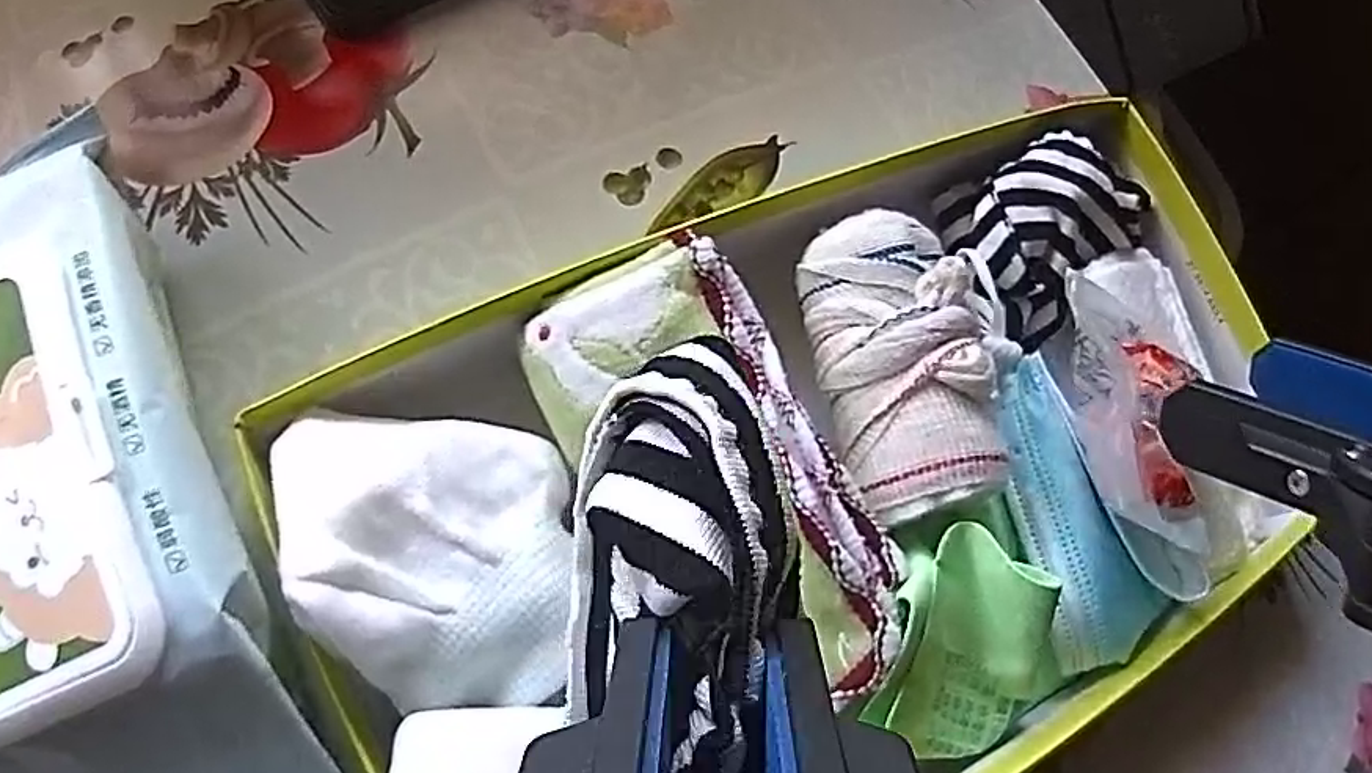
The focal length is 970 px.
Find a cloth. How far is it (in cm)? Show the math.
Position in the image: (427, 544)
Edge pixels: (417, 421), (431, 707)
Span in the image = √((431 − 417)² + (707 − 421)²) = 286 px
Real span ≈ 6.2 cm
Depth = focal length × real span / span in the image = 970 × 6.2 / 286 = 21.0 cm
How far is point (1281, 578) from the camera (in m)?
0.291
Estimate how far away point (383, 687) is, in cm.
18.6
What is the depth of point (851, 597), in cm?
20.7
